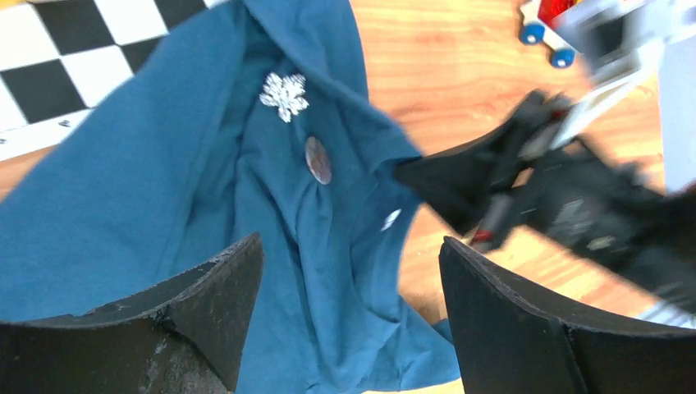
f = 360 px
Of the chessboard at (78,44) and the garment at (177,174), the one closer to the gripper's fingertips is the garment.
